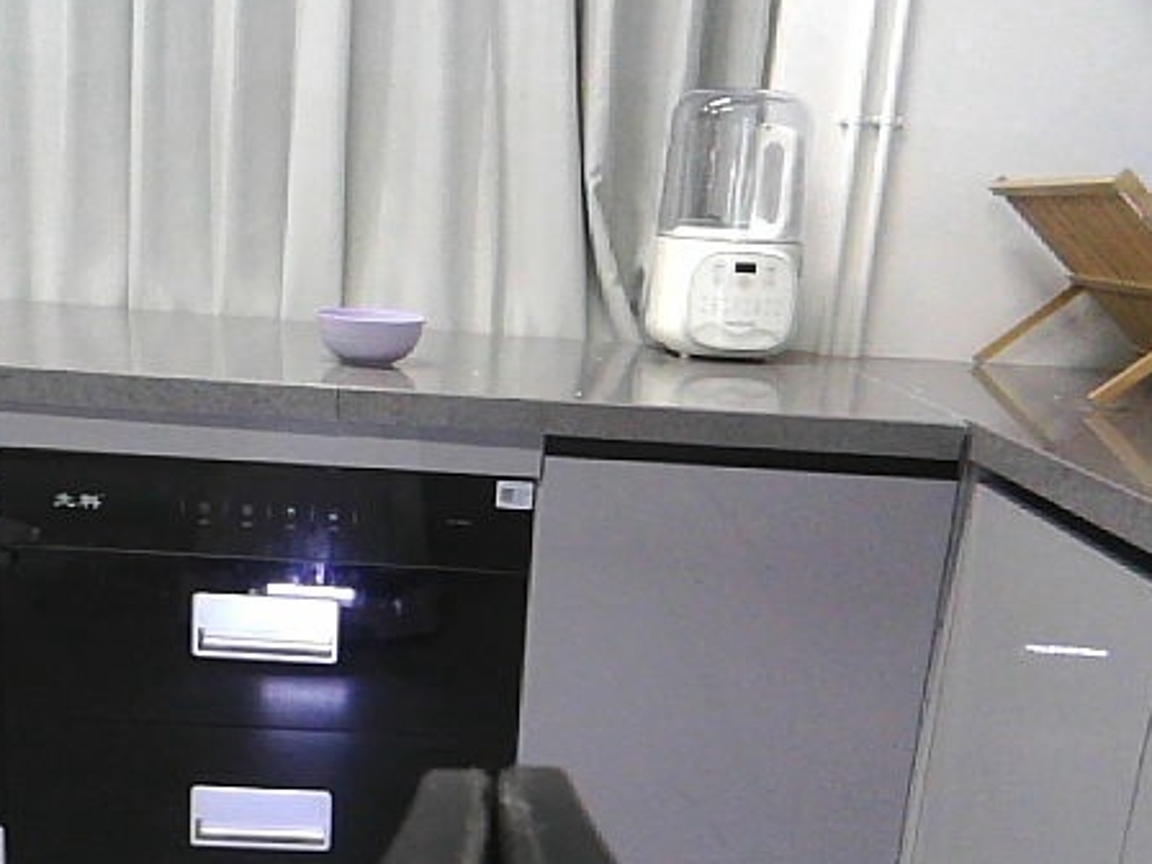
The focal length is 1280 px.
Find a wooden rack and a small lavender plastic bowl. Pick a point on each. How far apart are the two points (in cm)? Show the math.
Wooden rack: pixel (1119, 243), depth ≈ 164.5 cm
Small lavender plastic bowl: pixel (363, 338), depth ≈ 149.5 cm
Gap across the image ≈ 95.3 cm
Depth gap = 164.5 − 149.5 = 15.0 cm
Distance = √(gap across the image² + depth gap²) = √(95.3² + 15.0²) = 96.5 cm
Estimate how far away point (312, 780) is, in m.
1.516
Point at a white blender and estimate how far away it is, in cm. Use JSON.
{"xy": [723, 263], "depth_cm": 176.7}
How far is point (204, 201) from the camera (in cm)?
196.4
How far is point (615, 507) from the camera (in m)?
1.424
